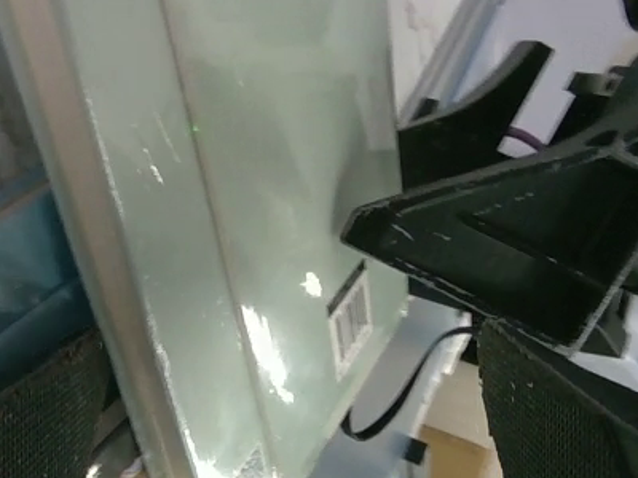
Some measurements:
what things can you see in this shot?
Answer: there's a shiny pale green-grey flat-sided object with a barcode label, black gripper parts, a dark cable, something blue on the left and a tan patch near the bottom right.
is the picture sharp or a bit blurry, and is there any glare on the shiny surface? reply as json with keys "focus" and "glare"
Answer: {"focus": "a bit blurry", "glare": true}
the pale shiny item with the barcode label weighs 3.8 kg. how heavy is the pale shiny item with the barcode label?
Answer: it weighs 3.8 kg.
Determine the distance from the point at (x=240, y=182) to pixel (x=565, y=238).
Answer: 11.0 centimetres
Which is closer to where the photo was taken from, pixel (x=482, y=258) or the point at (x=240, y=182)?
Answer: the point at (x=240, y=182)
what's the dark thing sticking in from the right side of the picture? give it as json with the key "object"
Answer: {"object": "black gripper finger"}
